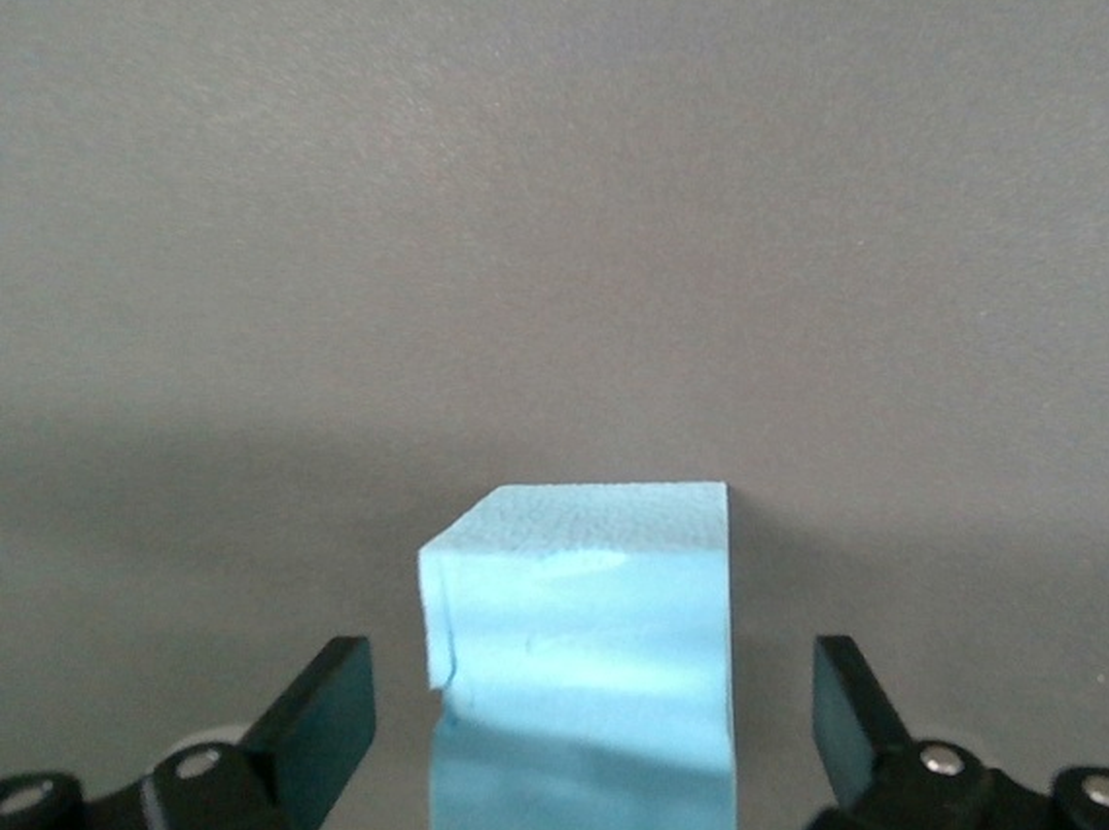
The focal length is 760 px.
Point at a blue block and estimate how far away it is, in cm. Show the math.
Position in the image: (576, 599)
Edge pixels: (431, 678), (729, 670)
Span in pixels = sqrt((729 - 431)^2 + (678 - 670)^2) = 298 px
Actual span ≈ 5.4 cm
Depth = focal length * actual span / span in pixels = 760 * 5.4 / 298 = 13.8 cm
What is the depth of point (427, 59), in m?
0.188
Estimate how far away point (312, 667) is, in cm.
13.6
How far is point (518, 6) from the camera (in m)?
0.185
